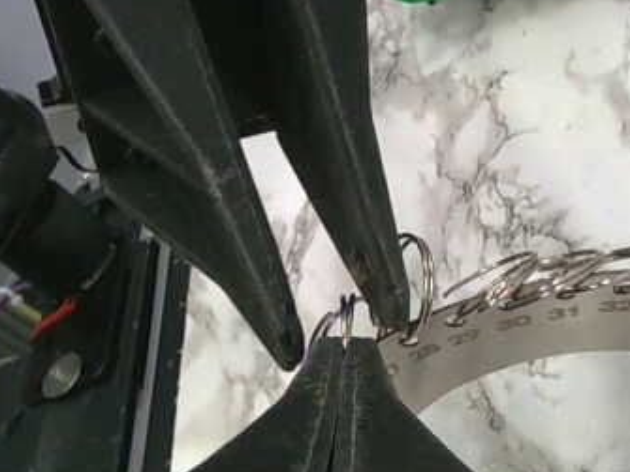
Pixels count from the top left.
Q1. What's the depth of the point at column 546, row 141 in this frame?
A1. 37.0 cm.

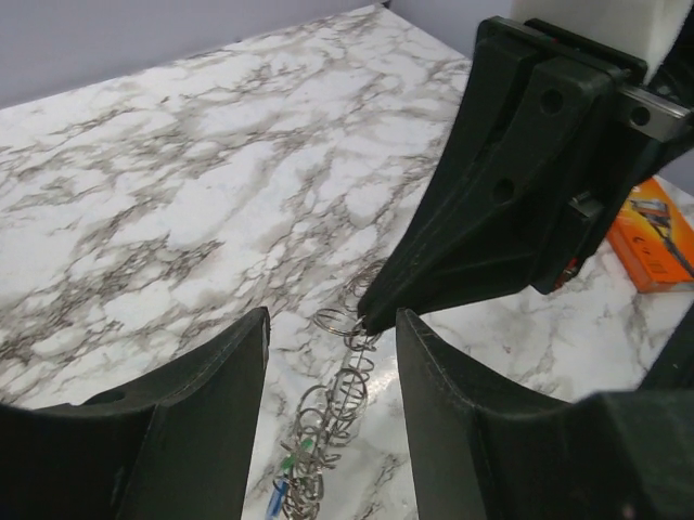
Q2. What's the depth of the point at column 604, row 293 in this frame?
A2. 46.6 cm.

